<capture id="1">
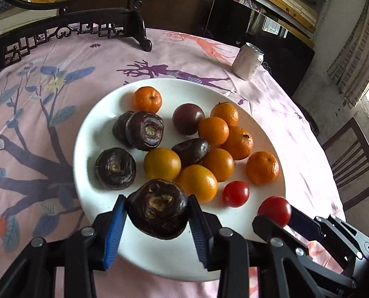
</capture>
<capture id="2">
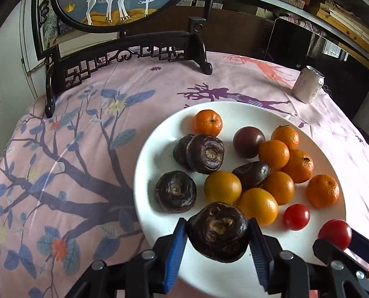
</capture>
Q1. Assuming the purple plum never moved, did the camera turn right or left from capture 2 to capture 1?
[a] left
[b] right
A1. [b]

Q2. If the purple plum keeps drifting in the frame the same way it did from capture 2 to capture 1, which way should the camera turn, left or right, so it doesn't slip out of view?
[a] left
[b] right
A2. [a]

